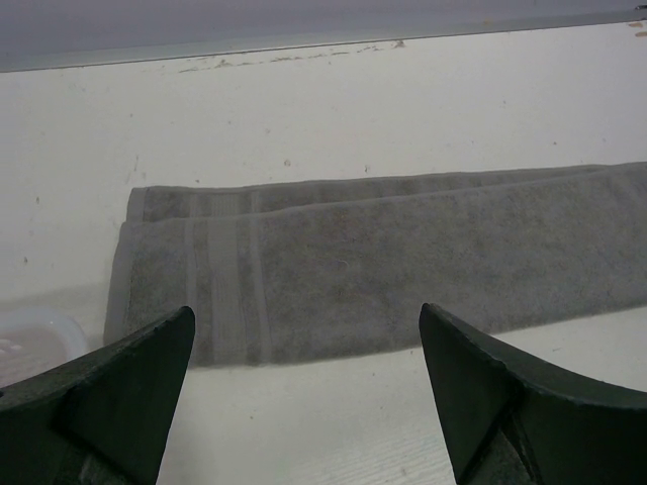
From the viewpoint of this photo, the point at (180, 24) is 18 in away.
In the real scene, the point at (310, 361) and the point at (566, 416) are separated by 13 in, point to point.
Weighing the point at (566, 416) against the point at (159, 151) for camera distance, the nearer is the point at (566, 416).
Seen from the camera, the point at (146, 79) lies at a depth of 18 in.
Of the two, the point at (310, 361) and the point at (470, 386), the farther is the point at (310, 361).
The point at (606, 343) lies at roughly 17 in from the camera.
